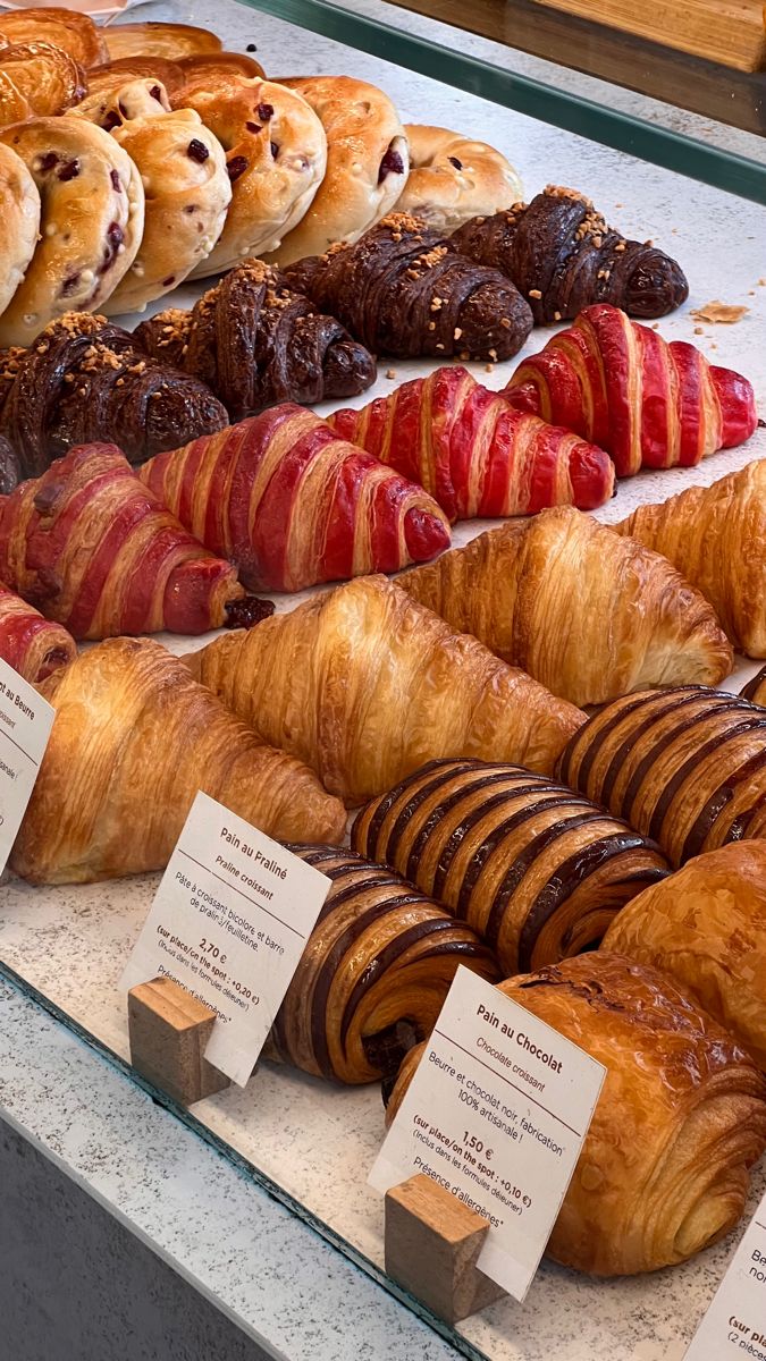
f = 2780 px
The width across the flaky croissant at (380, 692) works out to 8 cm.
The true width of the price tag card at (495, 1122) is 6 cm.
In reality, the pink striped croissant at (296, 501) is 7 cm wide.
